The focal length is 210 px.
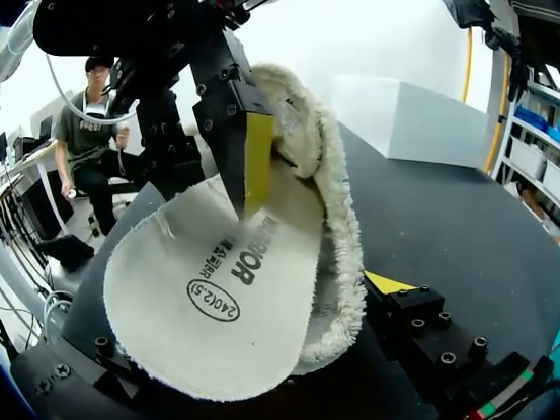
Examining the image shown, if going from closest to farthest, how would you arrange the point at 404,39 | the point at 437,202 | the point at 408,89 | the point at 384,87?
the point at 437,202 → the point at 408,89 → the point at 384,87 → the point at 404,39

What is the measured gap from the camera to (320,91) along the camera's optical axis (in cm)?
132.4

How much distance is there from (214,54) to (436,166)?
0.419 meters

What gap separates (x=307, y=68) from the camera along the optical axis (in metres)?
1.222

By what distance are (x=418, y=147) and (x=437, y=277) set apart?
0.952ft

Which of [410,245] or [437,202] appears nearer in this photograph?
[410,245]

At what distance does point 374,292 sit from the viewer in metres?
0.084

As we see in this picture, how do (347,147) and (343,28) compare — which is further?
(343,28)

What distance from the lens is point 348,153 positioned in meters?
0.346

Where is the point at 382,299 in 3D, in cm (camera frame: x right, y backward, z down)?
(4.2, -7.8, 3.8)

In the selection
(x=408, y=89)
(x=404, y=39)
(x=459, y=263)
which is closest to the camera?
(x=459, y=263)

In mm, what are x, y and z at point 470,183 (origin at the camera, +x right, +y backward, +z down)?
(349, -276, -45)

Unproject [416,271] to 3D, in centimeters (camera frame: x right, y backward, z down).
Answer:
(10.7, -13.9, 5.0)

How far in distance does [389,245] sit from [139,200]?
0.269 metres

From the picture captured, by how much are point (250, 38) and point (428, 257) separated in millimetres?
1542

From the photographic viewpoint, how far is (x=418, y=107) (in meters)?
0.280

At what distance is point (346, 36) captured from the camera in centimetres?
107.4

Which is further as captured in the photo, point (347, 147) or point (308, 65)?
point (308, 65)

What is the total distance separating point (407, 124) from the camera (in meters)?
0.300

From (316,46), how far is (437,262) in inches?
59.90

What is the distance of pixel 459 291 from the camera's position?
11.5 cm

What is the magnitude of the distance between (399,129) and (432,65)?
167.2 cm

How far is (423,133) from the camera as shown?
12.13 inches
